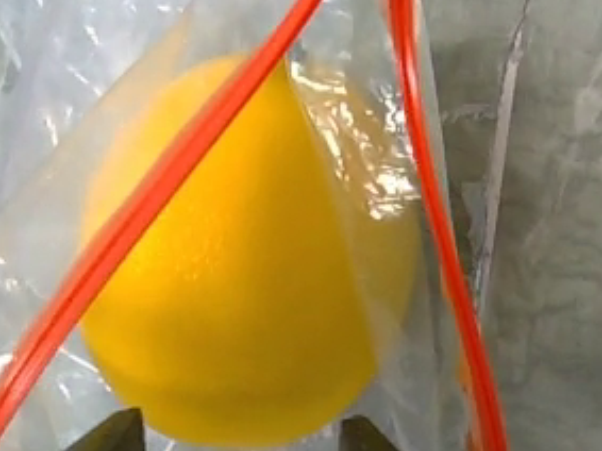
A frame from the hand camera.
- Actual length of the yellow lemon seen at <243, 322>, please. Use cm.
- 6.9 cm
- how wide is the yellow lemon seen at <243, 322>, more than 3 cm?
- yes
